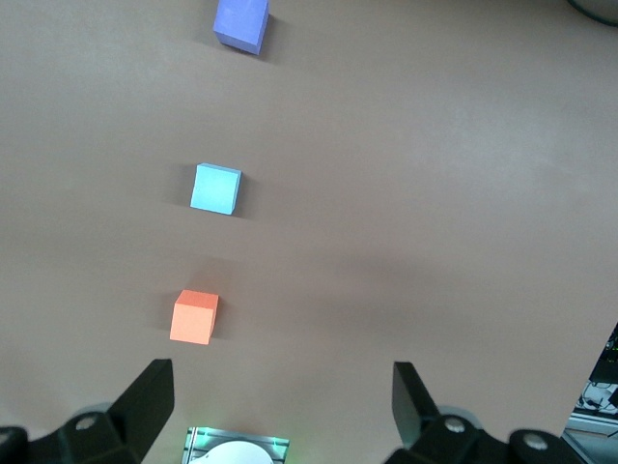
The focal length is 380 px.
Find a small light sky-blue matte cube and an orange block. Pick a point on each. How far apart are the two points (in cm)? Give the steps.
Small light sky-blue matte cube: at (215, 188), depth ≈ 54.0 cm
Orange block: at (196, 306), depth ≈ 58.7 cm
Offset across the image ≈ 18.5 cm
Depth offset = 58.7 − 54.0 = 4.7 cm
Distance = √(offset across the image² + depth offset²) = √(18.5² + 4.7²) = 19.1 cm
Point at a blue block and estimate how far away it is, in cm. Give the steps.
Pixel: (238, 28)
Edge pixels: (215, 16), (265, 28)
Size in the image = √((265 − 215)² + (28 − 16)²) = 51 px
Actual size ≈ 6.6 cm
Depth = focal length × actual size ÷ size in the image = 380 × 6.6 ÷ 51 = 49.2 cm
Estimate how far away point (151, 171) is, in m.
0.583
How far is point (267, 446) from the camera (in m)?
0.730
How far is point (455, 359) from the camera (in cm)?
72.5
